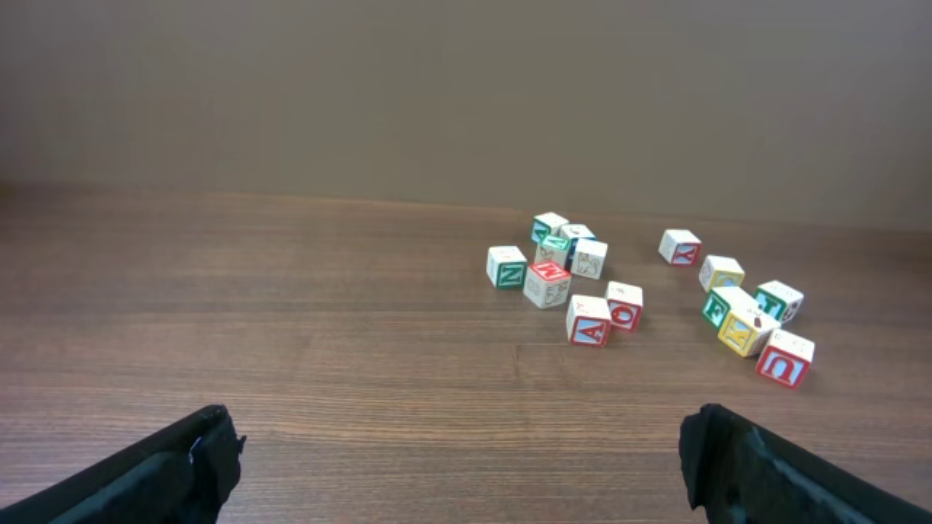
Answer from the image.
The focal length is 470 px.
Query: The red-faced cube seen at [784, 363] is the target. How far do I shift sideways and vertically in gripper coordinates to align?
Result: 246 mm to the right and 158 mm down
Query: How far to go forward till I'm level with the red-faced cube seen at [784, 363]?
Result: about 222 mm
